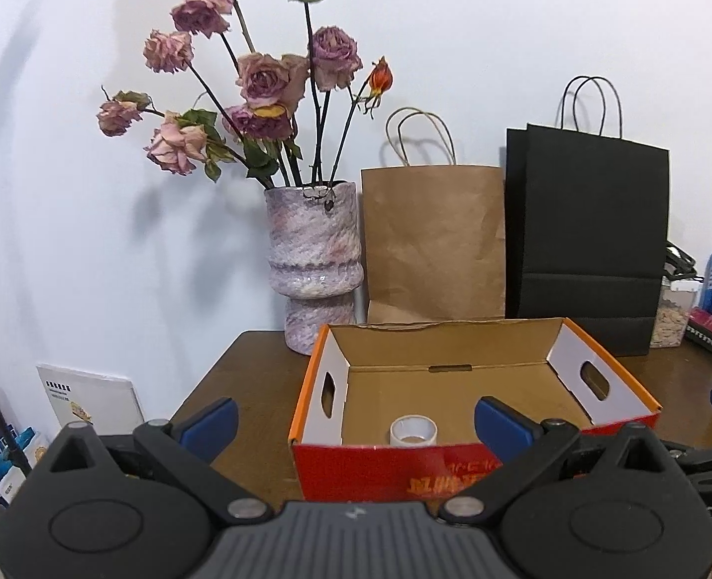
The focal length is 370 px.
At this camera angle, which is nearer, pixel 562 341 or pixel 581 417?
pixel 581 417

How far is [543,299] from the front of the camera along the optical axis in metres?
0.462

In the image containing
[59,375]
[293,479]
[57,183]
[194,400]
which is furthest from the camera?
[59,375]

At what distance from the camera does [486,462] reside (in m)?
0.248

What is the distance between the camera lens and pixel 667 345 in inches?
18.27

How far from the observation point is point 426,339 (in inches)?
18.26

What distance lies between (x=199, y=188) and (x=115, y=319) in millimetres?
367

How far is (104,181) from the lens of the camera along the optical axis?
59.6 centimetres

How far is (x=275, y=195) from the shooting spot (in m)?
0.456

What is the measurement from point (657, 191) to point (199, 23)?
0.617 m

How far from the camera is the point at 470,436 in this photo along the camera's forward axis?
0.348 m

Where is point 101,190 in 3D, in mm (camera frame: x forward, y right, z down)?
(602, -513, -206)

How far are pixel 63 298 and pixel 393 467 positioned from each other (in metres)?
0.870

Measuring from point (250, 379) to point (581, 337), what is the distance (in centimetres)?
43.3

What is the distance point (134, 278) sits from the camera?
655 mm

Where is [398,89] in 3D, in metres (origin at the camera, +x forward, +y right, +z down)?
(0.504, 0.064, -0.305)

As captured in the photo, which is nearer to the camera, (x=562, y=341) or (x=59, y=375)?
(x=562, y=341)

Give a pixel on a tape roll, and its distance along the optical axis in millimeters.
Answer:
(413, 430), 335 millimeters
